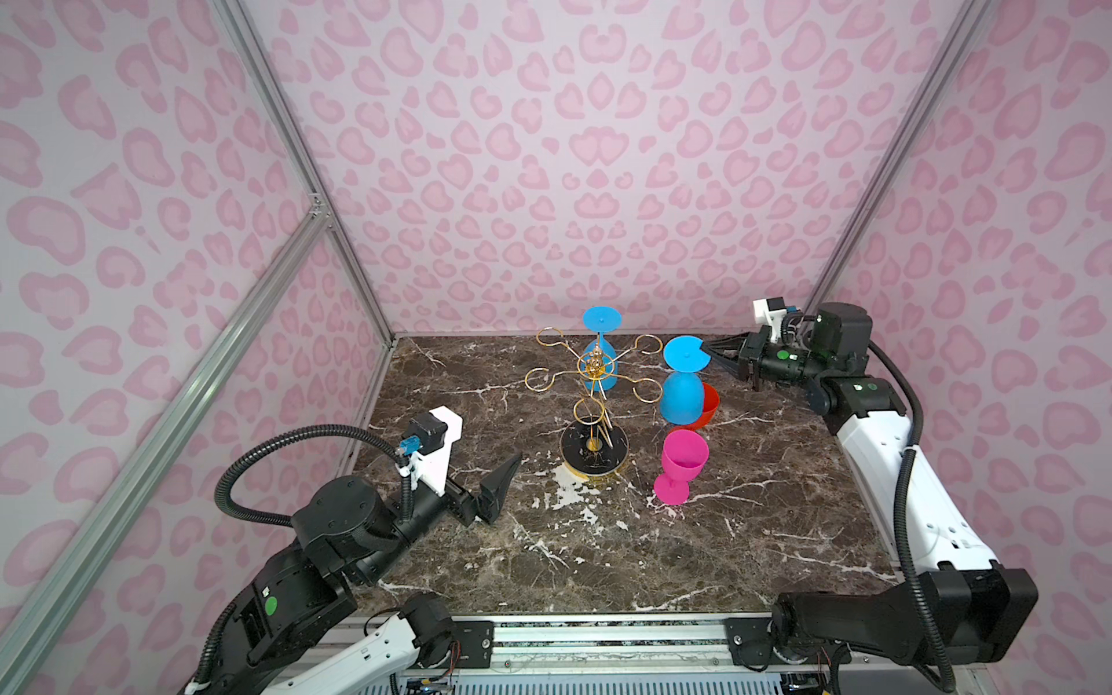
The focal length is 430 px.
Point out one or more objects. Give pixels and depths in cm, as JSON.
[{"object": "aluminium mounting rail", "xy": [587, 642], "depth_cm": 76.0}, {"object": "aluminium frame strut diagonal", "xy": [139, 474], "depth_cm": 53.2}]
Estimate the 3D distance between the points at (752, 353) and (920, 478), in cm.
24.3
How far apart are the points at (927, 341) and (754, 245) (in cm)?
41.1
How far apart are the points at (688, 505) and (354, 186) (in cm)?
98.7
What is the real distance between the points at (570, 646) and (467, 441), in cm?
47.3
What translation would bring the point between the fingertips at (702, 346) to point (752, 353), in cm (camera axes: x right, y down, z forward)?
4.4, 1.6, -9.2
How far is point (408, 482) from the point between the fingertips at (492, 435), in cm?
15.0
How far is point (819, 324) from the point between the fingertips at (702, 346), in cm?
17.8
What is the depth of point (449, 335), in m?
1.25
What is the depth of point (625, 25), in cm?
74.8
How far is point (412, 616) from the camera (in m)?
0.65
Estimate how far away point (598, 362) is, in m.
0.76
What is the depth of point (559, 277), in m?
1.13
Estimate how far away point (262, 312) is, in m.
0.74
